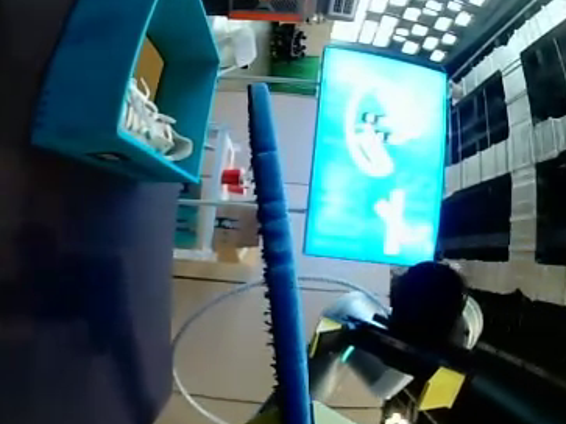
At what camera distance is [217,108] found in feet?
8.549

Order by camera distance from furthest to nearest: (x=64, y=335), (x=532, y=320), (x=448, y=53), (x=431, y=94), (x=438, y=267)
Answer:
(x=448, y=53)
(x=532, y=320)
(x=431, y=94)
(x=64, y=335)
(x=438, y=267)

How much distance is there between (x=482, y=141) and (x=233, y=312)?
5672 mm

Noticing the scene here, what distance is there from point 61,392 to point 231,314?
1.837 meters

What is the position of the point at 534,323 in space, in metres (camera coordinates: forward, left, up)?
(3.622, -3.704, -1.457)

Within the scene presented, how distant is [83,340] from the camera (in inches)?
18.00

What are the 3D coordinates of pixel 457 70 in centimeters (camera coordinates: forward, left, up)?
(627.4, -379.4, 340.8)

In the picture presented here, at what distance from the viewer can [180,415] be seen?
1.951m

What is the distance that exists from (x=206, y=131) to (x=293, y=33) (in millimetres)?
6811

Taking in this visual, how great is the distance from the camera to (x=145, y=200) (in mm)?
726

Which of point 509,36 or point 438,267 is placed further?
point 509,36

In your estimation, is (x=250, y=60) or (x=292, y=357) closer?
(x=292, y=357)

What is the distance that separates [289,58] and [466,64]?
12.397ft

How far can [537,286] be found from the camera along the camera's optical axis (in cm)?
368.3

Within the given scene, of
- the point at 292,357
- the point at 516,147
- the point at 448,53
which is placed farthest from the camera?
the point at 448,53

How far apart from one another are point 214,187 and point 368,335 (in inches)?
64.57

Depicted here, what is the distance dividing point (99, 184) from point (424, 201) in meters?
1.370

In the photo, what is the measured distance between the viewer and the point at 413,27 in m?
6.212

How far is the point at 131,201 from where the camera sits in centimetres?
65.3

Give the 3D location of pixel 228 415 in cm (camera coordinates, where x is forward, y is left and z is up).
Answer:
(192.9, 40.1, -136.9)

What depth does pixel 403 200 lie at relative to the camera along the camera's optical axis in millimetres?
1474

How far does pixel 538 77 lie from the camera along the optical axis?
3.869m

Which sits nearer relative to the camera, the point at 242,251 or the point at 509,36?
the point at 242,251
